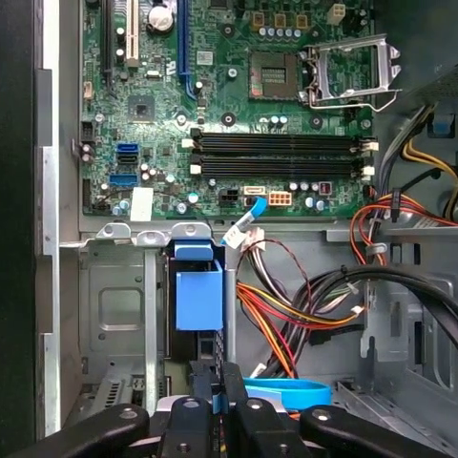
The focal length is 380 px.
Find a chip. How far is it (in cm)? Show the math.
Position in the image: (273, 80)
Edge pixels: (249, 75), (296, 75)
Size in the image = 296 - 249 = 47 px
Physical size ~ 4.0 cm
Distance = focal length * physical size / size in the image = 380 * 4.0 / 47 = 32.3 cm
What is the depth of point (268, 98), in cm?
31.3
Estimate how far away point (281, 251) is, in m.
0.326
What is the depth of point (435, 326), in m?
0.311
